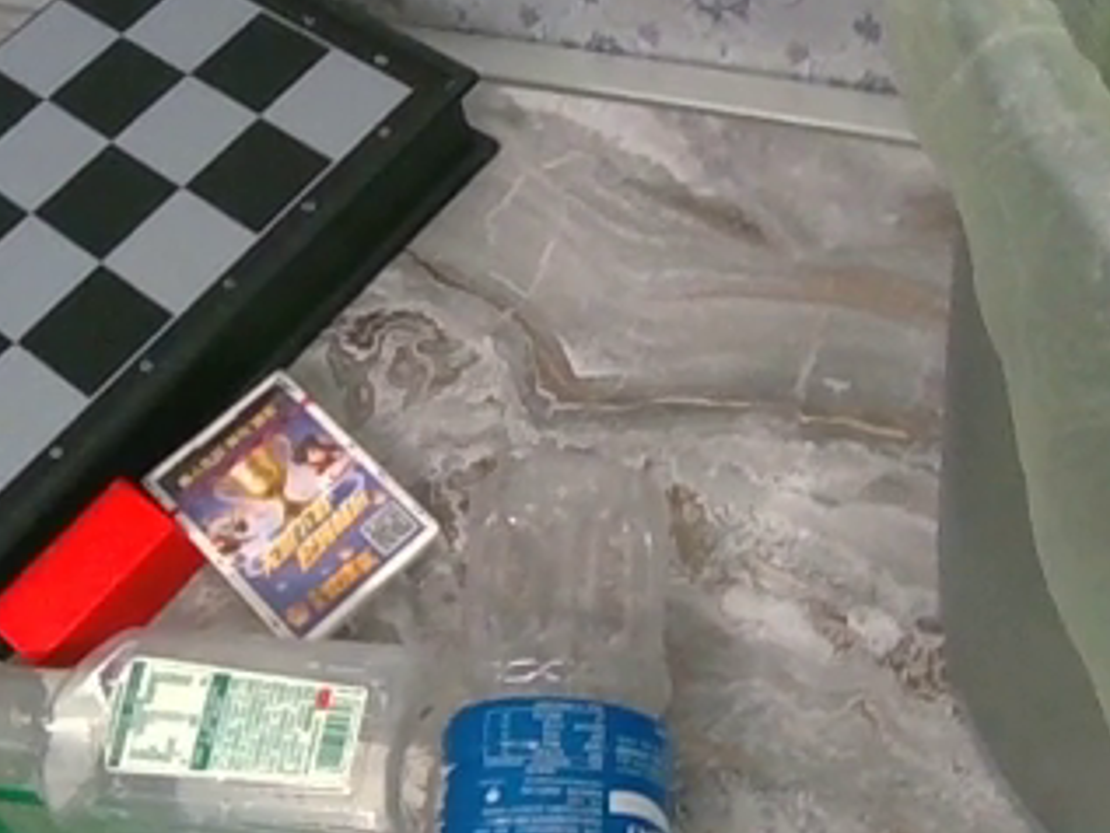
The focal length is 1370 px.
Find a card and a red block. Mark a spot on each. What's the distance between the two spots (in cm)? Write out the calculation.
Card: pixel (295, 502), depth: about 44.7 cm
Red block: pixel (89, 575), depth: about 42.9 cm
Gap in the image plane: about 6.5 cm
Depth gap = 44.7 - 42.9 = 1.8 cm
Total distance = sqrt(gap in the image plane^2 + depth gap^2) = sqrt(6.5^2 + 1.8^2) = 6.7 cm
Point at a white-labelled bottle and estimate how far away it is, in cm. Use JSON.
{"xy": [166, 740], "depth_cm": 36.7}
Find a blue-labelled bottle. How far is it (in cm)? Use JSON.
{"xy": [558, 775], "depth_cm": 34.8}
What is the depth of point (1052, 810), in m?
0.371
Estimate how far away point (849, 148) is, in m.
0.521
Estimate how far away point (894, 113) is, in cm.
52.8
